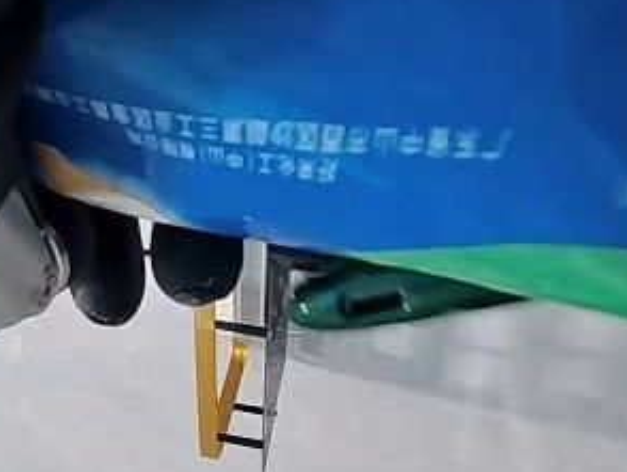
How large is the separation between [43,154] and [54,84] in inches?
0.57

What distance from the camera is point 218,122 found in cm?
8.1

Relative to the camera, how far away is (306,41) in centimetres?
7.7

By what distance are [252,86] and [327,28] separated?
0.39 inches

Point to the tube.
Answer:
(453, 124)

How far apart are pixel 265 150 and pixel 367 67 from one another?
0.047 ft

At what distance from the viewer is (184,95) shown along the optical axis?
0.080 metres

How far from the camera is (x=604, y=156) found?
0.075 meters

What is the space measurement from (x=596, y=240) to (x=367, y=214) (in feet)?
0.076

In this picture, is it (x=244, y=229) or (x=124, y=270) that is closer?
(x=244, y=229)

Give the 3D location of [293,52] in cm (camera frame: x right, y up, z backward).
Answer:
(-0.2, 2.1, -7.7)

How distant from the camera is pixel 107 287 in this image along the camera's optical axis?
0.467 feet

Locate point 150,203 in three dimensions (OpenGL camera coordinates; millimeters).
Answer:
(-23, 5, -93)

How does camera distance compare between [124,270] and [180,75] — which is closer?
[180,75]

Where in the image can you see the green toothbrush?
(429, 285)

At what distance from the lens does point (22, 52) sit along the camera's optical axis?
0.070 m

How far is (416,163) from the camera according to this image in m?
0.080

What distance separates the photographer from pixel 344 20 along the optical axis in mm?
77
